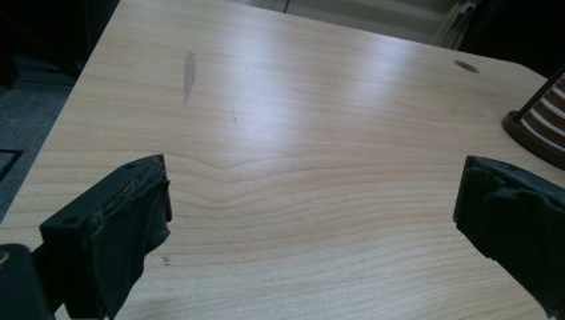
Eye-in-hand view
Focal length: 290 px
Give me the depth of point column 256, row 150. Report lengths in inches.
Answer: Depth: 7.7 inches.
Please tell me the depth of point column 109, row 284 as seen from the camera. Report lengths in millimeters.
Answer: Maybe 61 millimeters.
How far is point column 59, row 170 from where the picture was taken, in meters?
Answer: 0.144 meters.
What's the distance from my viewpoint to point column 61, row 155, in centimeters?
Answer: Looks like 15.1 centimeters.
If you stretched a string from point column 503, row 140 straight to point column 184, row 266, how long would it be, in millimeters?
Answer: Best guess: 344 millimeters.
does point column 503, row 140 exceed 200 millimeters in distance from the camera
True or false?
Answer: True.
